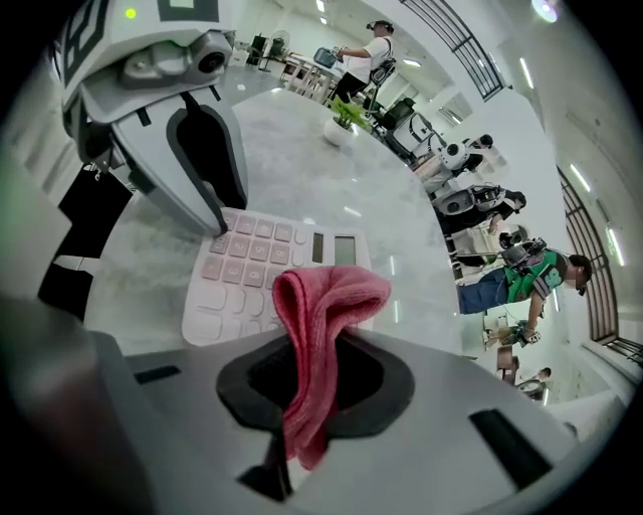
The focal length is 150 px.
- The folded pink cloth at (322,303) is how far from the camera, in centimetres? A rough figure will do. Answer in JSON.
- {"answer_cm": 9}
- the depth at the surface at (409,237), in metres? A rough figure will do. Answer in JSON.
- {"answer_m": 0.30}
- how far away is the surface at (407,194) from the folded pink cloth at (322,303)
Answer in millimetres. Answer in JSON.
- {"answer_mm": 436}
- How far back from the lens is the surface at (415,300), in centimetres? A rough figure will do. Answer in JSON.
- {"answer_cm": 24}
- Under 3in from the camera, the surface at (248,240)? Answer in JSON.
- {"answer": false}
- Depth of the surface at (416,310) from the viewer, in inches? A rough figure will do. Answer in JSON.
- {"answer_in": 9}
